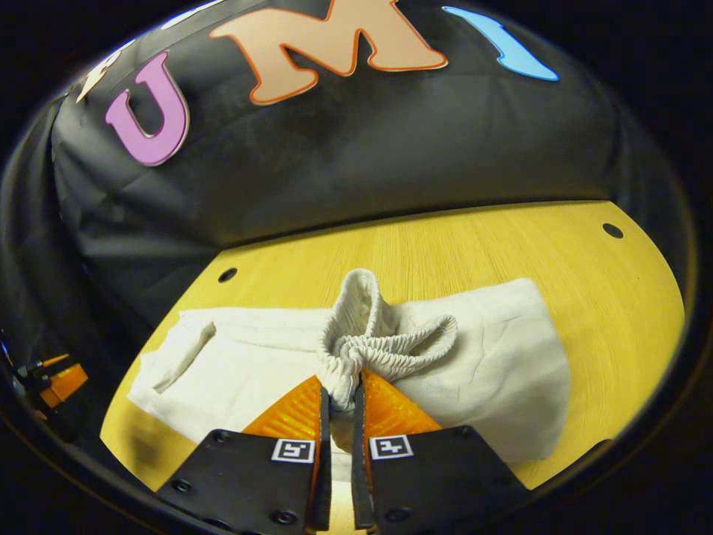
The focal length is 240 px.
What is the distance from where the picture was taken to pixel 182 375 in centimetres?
23.0

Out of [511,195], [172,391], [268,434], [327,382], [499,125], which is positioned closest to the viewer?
[268,434]

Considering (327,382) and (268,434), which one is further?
(327,382)

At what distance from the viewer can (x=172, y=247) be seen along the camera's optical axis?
597 mm

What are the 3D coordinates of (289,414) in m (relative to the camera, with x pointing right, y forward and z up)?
(-0.028, 0.083, -0.073)

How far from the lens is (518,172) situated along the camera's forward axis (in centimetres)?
39.4

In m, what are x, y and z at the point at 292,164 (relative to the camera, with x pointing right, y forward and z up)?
(-0.126, 0.430, 0.239)

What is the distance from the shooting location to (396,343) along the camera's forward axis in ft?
0.493

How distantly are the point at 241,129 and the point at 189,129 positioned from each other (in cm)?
14.0

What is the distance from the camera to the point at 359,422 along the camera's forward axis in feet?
0.257

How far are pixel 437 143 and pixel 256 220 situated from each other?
458 millimetres

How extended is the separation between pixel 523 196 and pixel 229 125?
2.184ft

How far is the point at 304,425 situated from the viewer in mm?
75

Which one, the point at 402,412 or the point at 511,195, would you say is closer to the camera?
the point at 402,412

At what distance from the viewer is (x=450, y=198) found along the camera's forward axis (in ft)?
1.567

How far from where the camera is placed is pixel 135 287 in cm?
68.4

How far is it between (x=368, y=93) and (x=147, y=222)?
28.18 inches

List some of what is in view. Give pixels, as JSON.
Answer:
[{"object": "yellow tabletop", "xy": [477, 245]}]
